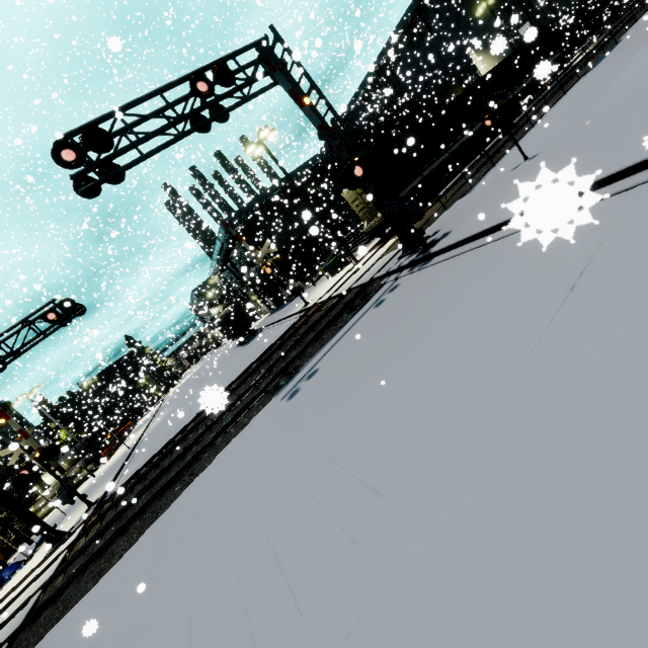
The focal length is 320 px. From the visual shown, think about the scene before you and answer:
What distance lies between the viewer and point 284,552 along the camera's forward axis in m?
4.26

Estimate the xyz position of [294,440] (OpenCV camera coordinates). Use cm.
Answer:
(-63, 246, 682)

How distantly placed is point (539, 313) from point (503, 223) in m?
4.38

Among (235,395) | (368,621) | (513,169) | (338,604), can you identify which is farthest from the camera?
(235,395)

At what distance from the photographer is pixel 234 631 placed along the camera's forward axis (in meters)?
3.77

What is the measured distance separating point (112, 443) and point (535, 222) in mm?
46408

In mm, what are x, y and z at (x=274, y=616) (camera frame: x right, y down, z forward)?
(-539, 3205, 3555)

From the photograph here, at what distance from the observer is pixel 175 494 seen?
9.38 m

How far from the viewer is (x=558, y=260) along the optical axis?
17.5 feet

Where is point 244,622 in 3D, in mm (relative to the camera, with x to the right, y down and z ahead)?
(-928, 3480, 3781)

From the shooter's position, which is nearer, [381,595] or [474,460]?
[381,595]

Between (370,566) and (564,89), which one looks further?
(564,89)

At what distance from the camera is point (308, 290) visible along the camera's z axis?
3170 cm

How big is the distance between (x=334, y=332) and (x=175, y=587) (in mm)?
8114

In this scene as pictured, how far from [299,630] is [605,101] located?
15.5m

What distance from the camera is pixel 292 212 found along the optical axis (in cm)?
3659

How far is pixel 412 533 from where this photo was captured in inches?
126

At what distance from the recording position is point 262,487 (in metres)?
6.13

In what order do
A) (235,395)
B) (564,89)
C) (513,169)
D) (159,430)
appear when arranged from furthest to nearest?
(159,430), (564,89), (235,395), (513,169)

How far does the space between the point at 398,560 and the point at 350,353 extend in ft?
19.3

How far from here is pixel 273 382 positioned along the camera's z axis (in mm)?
11484

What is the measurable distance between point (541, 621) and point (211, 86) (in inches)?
491

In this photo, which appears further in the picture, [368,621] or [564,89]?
[564,89]
